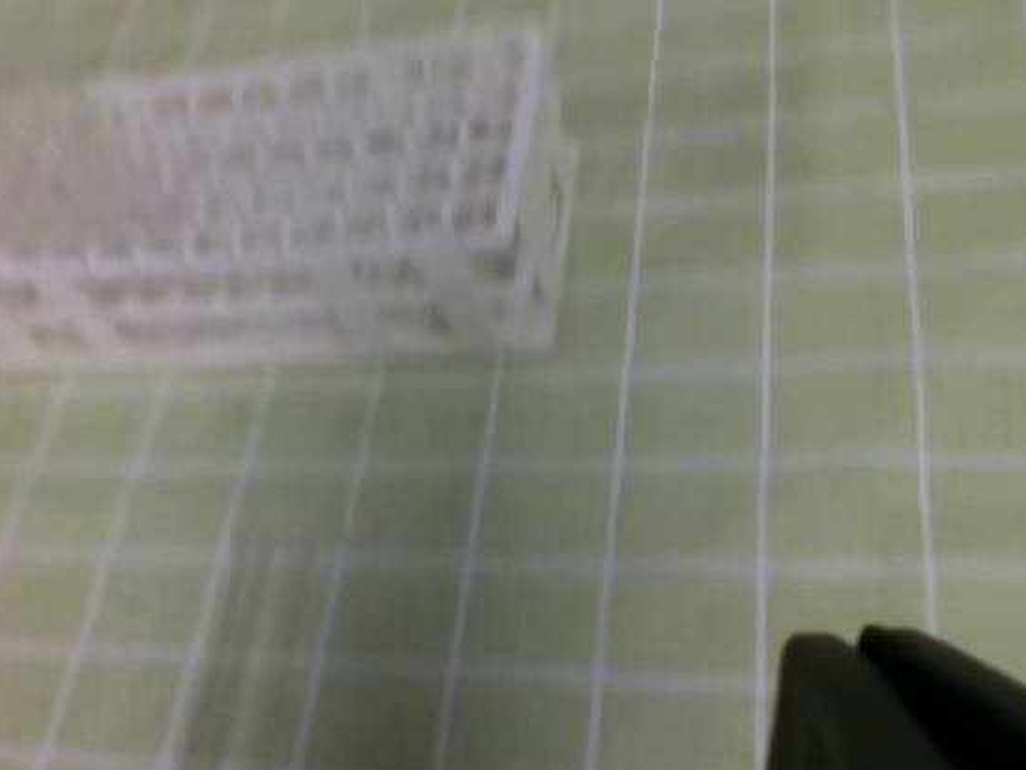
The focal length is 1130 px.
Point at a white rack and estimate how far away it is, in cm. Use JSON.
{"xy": [370, 200], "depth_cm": 39.8}
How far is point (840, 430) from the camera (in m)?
0.374
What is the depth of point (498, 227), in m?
0.375
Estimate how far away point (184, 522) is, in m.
0.434
